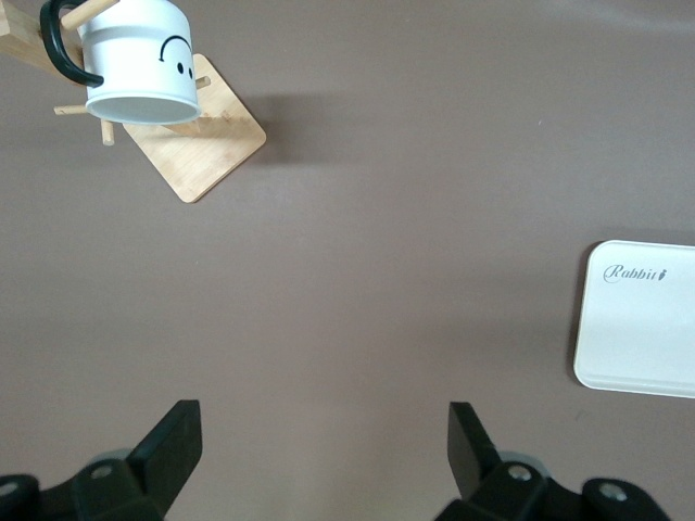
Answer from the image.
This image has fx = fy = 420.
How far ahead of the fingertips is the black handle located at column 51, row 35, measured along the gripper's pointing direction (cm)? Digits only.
15.7

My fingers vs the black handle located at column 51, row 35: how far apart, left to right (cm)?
20.6 to the left

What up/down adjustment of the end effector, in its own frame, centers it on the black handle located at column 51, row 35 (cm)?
21.5 up

